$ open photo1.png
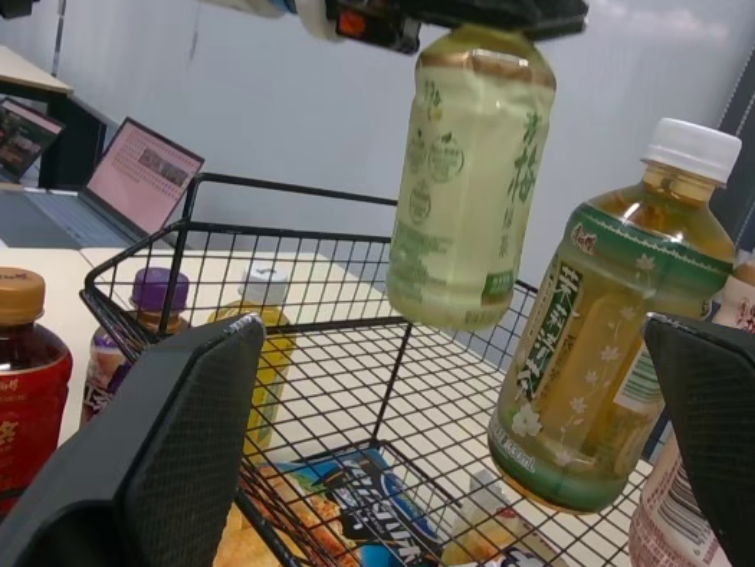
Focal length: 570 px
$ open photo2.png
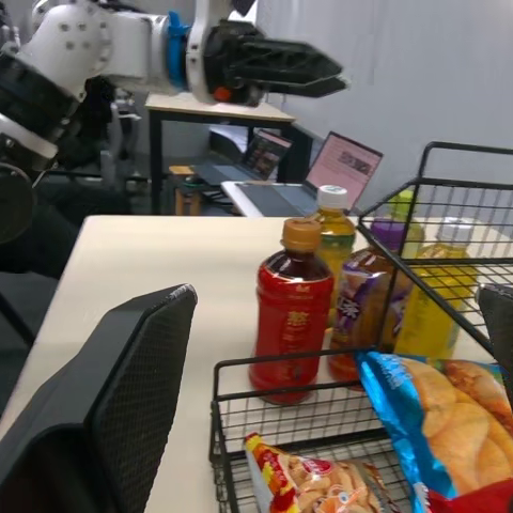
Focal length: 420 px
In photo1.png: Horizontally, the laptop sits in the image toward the left.
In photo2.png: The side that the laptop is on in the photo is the right.
